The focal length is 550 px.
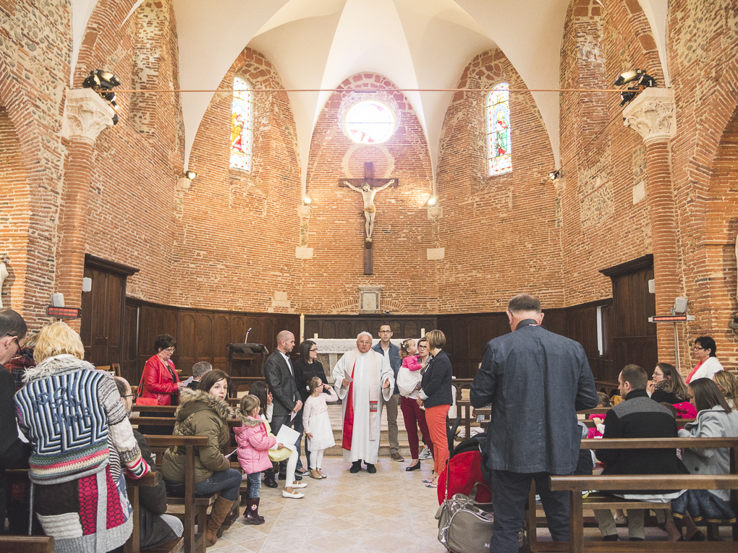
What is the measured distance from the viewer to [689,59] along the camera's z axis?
26.3 ft

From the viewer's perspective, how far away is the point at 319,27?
15.4 meters

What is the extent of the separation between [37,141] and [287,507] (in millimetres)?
6582

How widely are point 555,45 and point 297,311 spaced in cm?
1003

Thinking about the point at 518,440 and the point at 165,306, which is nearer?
the point at 518,440

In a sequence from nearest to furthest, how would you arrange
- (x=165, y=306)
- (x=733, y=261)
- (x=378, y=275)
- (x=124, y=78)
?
(x=733, y=261) < (x=124, y=78) < (x=165, y=306) < (x=378, y=275)

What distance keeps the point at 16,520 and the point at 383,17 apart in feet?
49.8

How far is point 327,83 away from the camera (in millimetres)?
16568

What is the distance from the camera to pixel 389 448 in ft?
24.3

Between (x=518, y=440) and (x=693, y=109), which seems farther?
(x=693, y=109)

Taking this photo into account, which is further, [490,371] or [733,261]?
[733,261]

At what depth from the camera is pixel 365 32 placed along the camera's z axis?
51.7 feet

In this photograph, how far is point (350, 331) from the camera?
53.6 ft

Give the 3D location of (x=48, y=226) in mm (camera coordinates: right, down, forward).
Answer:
(-4913, -764, 8441)

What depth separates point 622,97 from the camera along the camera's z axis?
346 inches

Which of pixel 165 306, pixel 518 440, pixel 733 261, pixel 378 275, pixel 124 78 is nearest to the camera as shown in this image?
pixel 518 440

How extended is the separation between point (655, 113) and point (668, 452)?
21.7ft

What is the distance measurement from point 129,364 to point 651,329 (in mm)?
9972

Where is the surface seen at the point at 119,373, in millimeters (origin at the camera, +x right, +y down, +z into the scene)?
(-4595, 1787, 10159)

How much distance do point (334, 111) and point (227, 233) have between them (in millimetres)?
5338

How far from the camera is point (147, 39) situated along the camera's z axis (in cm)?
1265

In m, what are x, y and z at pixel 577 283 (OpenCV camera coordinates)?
(4.95, 0.17, 13.08)

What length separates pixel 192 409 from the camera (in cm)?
402
